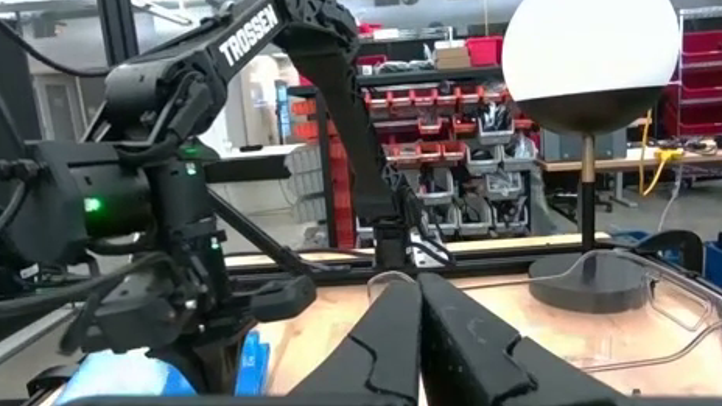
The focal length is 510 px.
Which one is farther, camera-wise: the spot at (531, 209) or the spot at (500, 383)?

The spot at (531, 209), it's more distant.

Give me the range from the camera to the spot at (413, 17).

About 4.664 metres.

What's the range from the camera to the spot at (122, 378)?

Around 0.475 metres.

Depth-wise, how much farther is the spot at (114, 385) than the spot at (49, 178)?

0.166 metres more distance.

What is the direct line distance between the spot at (413, 17) and the spot at (452, 77)?

2.733 metres or so.

Give me the range from the camera to the spot at (452, 77).

It's about 2.190 metres away.

